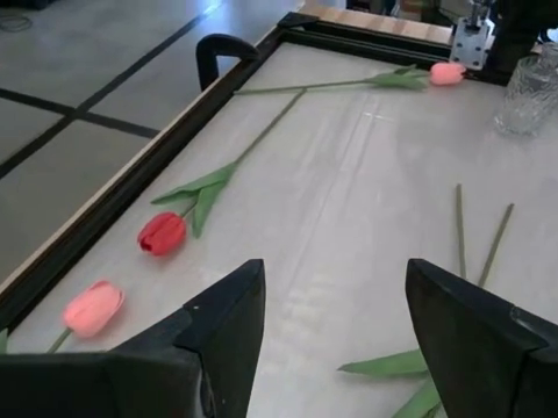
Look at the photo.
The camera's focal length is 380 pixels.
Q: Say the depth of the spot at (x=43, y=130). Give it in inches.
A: Close to 73.3in.
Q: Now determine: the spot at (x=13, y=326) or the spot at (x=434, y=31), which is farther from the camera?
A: The spot at (x=434, y=31), by depth.
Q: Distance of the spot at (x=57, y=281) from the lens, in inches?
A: About 13.5in from the camera.
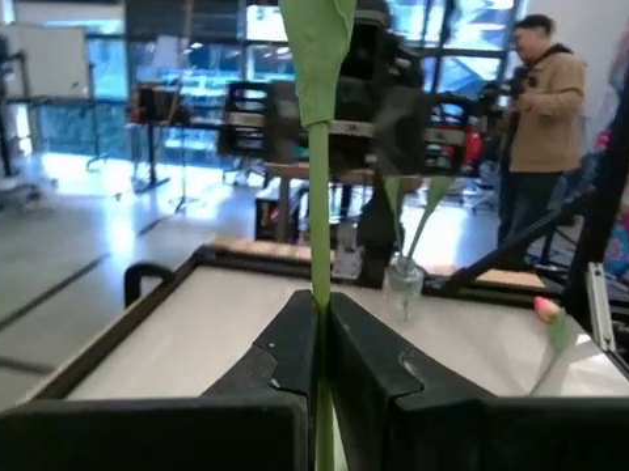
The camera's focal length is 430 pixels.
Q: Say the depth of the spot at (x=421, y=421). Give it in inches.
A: Close to 2.0in.
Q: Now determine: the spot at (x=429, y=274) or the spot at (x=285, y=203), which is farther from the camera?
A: The spot at (x=285, y=203), by depth.
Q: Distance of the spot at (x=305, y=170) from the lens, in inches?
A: About 80.1in from the camera.
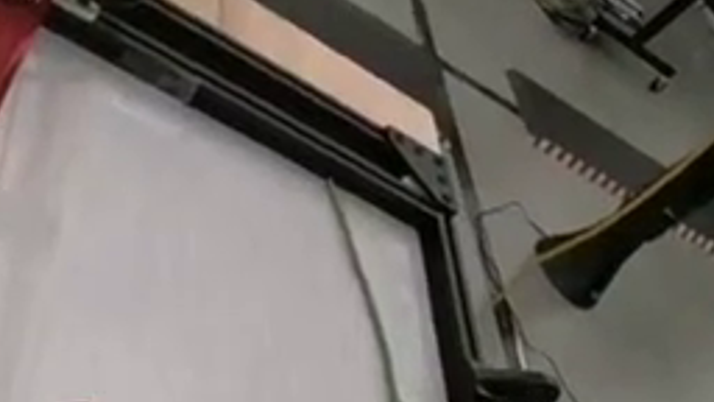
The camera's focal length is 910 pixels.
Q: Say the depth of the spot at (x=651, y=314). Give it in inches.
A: Close to 133.8in.
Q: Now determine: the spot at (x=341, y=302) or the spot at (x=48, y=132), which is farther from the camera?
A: The spot at (x=341, y=302), by depth.
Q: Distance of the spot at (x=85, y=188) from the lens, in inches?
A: About 18.8in from the camera.
